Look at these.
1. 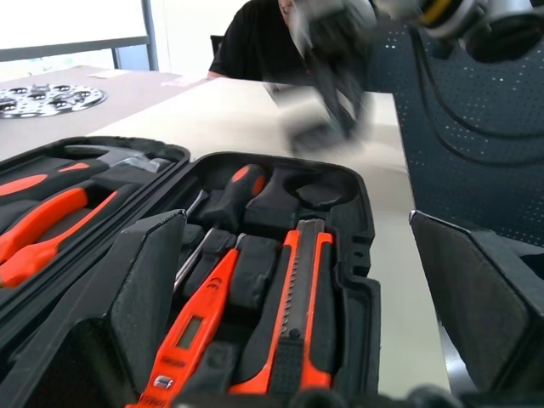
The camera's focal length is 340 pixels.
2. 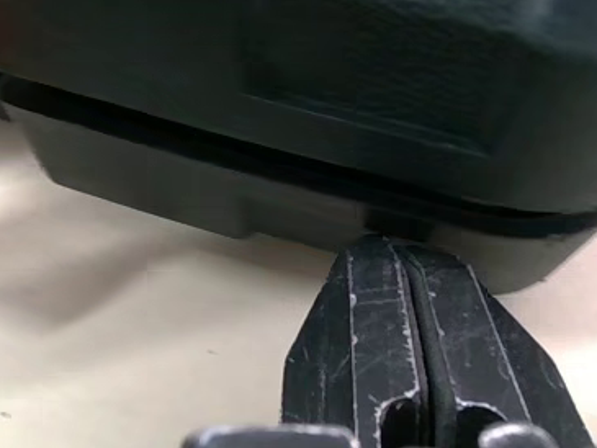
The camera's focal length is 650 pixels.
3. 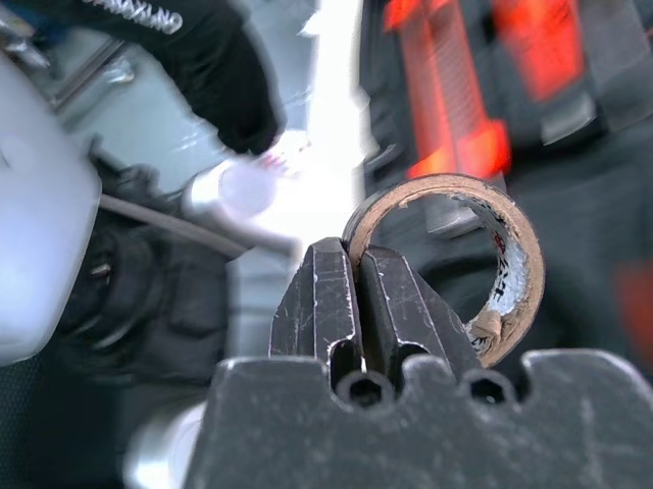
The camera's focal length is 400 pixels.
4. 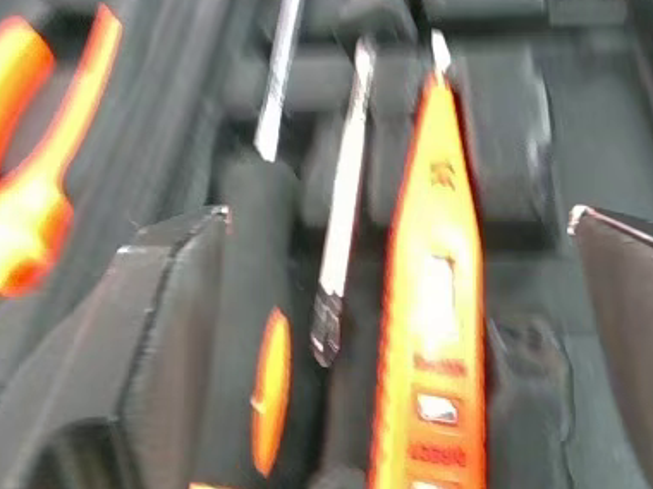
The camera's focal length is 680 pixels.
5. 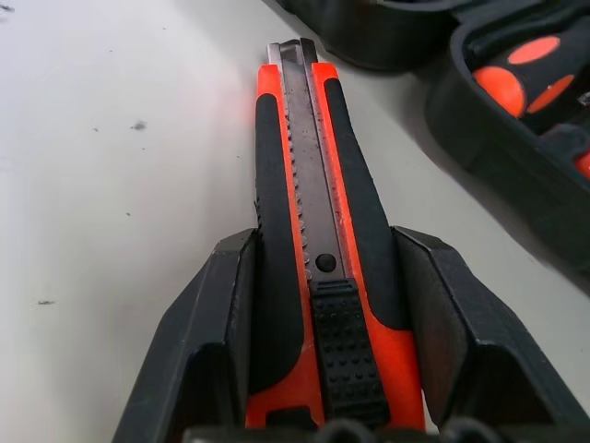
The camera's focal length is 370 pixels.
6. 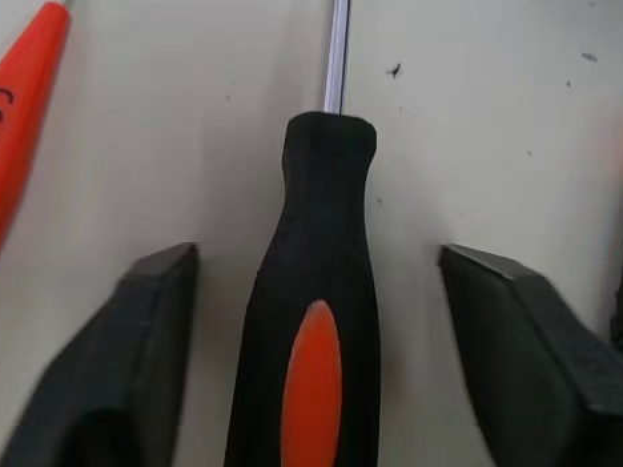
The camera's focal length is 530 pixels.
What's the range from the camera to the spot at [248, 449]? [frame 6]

around 7.9 cm

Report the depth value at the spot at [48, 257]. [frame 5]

around 9.4 cm

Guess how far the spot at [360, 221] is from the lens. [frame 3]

around 8.6 cm

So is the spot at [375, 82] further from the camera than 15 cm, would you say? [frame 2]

nope

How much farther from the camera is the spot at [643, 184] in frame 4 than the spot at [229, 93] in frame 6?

4.5 cm

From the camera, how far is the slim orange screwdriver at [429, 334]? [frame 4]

around 11.9 cm

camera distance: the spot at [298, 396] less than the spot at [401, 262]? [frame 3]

yep

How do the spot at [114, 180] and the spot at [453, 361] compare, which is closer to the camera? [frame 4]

the spot at [453, 361]

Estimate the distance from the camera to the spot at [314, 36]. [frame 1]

around 23.7 cm

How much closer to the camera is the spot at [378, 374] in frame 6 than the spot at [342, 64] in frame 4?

8.9 cm

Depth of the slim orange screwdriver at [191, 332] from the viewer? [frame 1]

around 14.6 cm

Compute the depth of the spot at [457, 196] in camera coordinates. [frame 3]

around 8.9 cm

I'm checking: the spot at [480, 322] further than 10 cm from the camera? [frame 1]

nope

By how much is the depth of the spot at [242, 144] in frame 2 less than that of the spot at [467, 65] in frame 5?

3.8 cm

